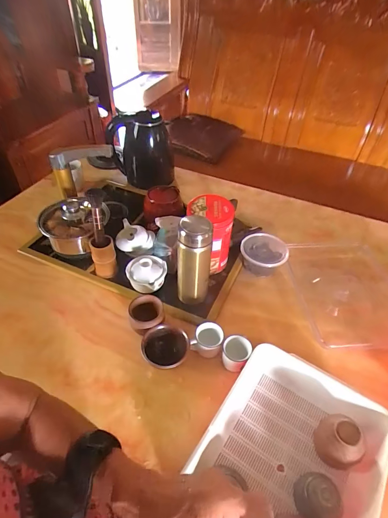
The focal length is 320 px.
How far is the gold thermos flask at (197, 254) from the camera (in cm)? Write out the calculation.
Opposite edges: (196, 215), (190, 304)
True size ≈ 18.2 cm
Size in pixels = sqrt((196 - 190)^2 + (304 - 215)^2) = 89 px
Distance = focal length * true size / size in pixels = 320 * 18.2 / 89 = 65.4 cm
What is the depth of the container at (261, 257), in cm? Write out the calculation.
Opposite edges: (240, 254), (289, 254)
True size ≈ 11.8 cm
Size in pixels = 289 - 240 = 49 px
Distance = focal length * true size / size in pixels = 320 * 11.8 / 49 = 77.1 cm
